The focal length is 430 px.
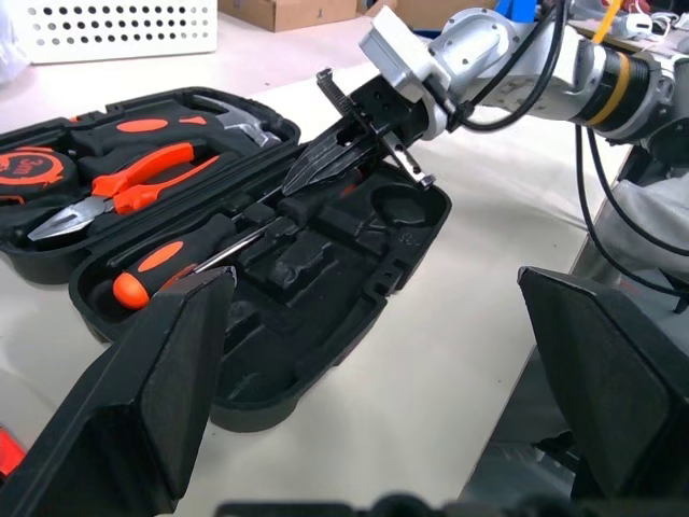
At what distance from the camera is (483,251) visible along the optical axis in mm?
326

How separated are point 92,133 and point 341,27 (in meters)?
0.597

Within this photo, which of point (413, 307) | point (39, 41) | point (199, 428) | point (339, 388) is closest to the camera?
point (199, 428)

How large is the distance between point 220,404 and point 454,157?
351 mm

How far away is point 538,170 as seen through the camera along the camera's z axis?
44.7cm

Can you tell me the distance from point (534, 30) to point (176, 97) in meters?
0.299

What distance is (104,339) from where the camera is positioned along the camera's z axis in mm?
201

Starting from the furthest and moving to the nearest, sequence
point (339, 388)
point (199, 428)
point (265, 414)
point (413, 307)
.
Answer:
point (413, 307) > point (339, 388) > point (265, 414) > point (199, 428)

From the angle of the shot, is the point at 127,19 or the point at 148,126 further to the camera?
the point at 127,19

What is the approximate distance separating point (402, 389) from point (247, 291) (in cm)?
10.4

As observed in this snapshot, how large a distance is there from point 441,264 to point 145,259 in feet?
0.639

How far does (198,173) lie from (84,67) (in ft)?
0.981

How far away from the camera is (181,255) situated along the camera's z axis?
23.9 centimetres

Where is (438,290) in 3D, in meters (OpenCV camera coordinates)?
(0.065, 0.019, 0.286)

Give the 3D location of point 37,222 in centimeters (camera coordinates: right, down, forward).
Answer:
(-17.6, -2.3, 24.2)

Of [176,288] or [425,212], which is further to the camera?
[425,212]

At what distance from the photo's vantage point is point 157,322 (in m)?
0.071

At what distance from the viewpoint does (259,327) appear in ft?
0.762

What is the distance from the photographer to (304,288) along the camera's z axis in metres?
0.258

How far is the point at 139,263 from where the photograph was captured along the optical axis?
22.9cm

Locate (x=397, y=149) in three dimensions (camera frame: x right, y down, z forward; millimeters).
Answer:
(40, -82, 306)

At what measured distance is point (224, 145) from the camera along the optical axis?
33.3 cm

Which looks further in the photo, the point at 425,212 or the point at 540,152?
the point at 540,152
